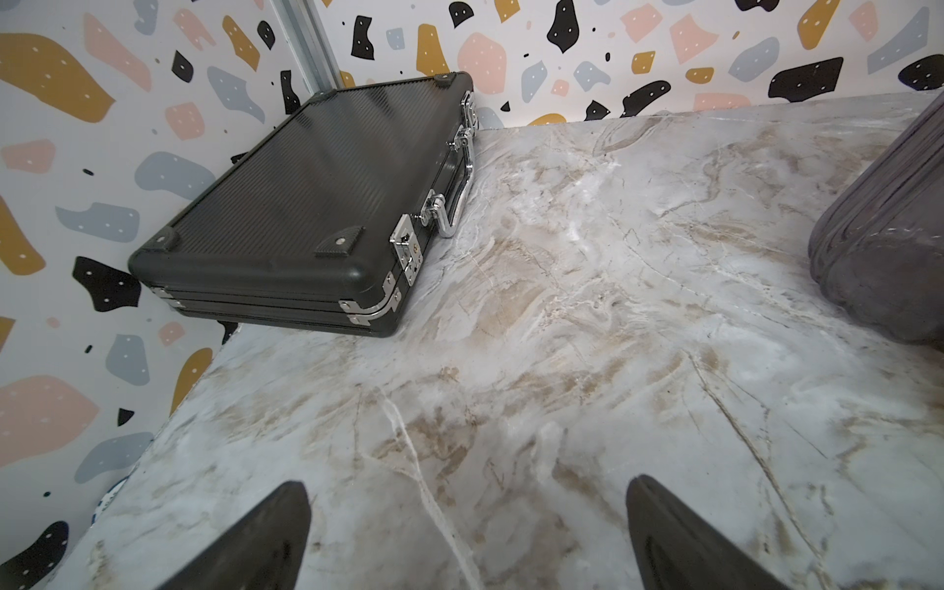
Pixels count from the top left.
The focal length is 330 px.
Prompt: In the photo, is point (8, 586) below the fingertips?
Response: yes

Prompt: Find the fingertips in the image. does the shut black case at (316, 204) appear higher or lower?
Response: higher

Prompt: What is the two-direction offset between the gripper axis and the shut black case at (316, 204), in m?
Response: 0.110 to the left; 0.041 up

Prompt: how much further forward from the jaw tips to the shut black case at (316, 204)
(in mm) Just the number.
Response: 187

